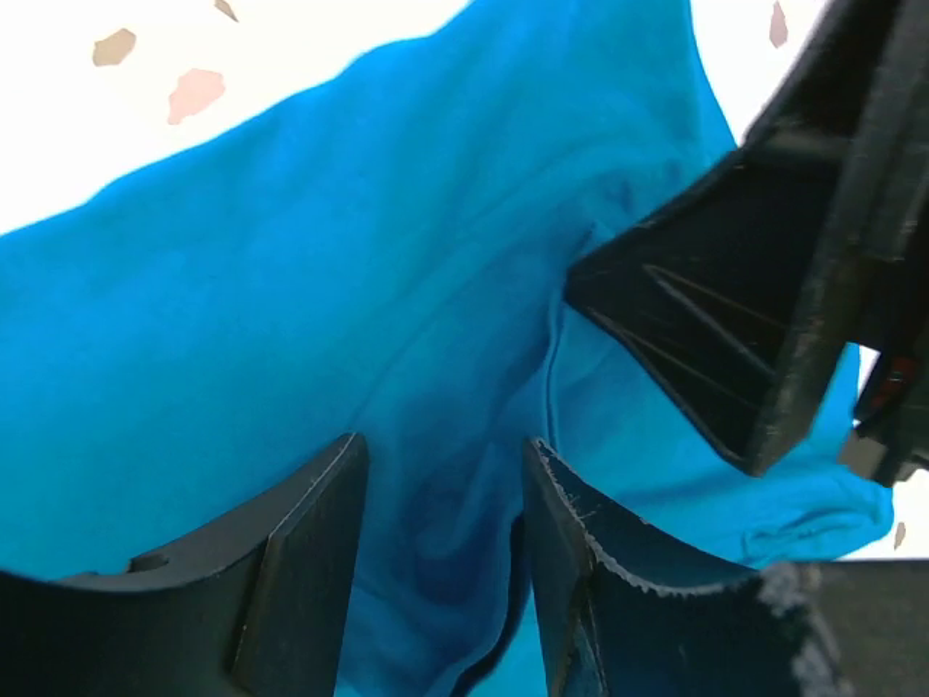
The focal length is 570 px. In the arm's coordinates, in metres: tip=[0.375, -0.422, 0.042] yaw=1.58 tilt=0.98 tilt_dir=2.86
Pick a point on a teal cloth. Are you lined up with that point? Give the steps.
Teal cloth: pixel (346, 265)
Where the gripper would land, going straight down: (418, 441)
Error right in the image ≈ -0.023 m
Error up in the image ≈ 0.050 m
Image right, in the arm's axes = (cos(yaw), sin(yaw)) = (cos(1.58), sin(1.58)) = (-0.009, 1.000)
Image up, in the arm's axes = (-sin(yaw), cos(yaw)) = (-1.000, -0.009)
Move = error right * image right + error up * image up = -0.023 * (-0.009, 1.000) + 0.050 * (-1.000, -0.009) = (-0.050, -0.023) m
Goal = tip + move = (0.375, -0.422) + (-0.050, -0.023) = (0.325, -0.445) m
Length of the move = sqrt((-0.050)^2 + (-0.023)^2) = 0.055 m
Lined up (within 0.02 m)? 0.055 >= 0.02, so no
